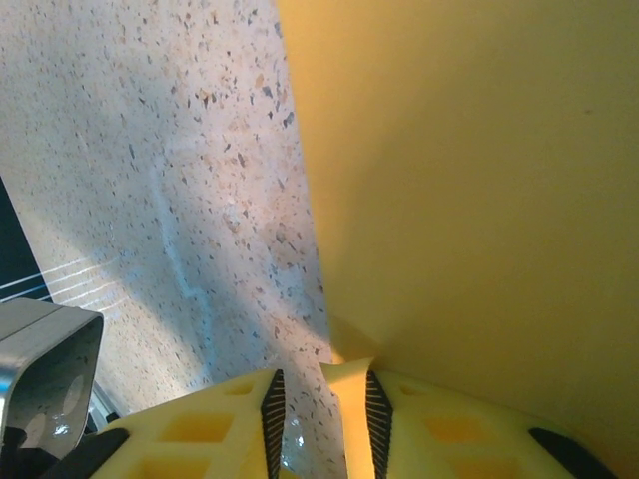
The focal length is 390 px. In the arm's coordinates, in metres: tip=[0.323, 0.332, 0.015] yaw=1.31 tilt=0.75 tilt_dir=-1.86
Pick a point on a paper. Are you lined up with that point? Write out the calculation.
Paper: pixel (469, 180)
Where the gripper would land if it went straight down: (339, 377)
Error right in the picture ≈ 0.024 m
Error up in the picture ≈ 0.054 m
Picture right, in the arm's axes = (cos(yaw), sin(yaw)) = (cos(1.31), sin(1.31)) = (0.258, 0.966)
Picture up, in the arm's axes = (-sin(yaw), cos(yaw)) = (-0.966, 0.258)
Move = error right × picture right + error up × picture up = 0.024 × (0.258, 0.966) + 0.054 × (-0.966, 0.258) = (-0.046, 0.037) m
New position = tip + move = (0.323, 0.332) + (-0.046, 0.037) = (0.277, 0.369) m
Length of the move = √((-0.046)² + 0.037²) = 0.059 m
Lined up (within 0.02 m)? 0.059 ≥ 0.02, so no
